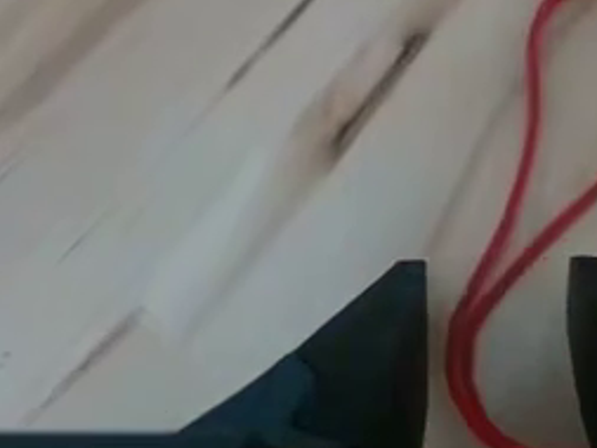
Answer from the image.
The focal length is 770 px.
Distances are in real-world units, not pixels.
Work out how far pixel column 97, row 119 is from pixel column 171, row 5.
0.8 inches
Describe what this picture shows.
A close view of a light wooden surface with dark grain marks, a looped red cord on the right, and dark gripper fingers at the bottom edge.
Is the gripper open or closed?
Open
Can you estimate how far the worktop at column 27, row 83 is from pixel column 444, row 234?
2.8 inches
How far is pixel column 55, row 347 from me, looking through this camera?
4.5 inches
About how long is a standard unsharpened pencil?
A standard unsharpened pencil is about 19 centimetres long.
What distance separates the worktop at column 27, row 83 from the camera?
5.0 inches
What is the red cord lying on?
A pale wooden surface
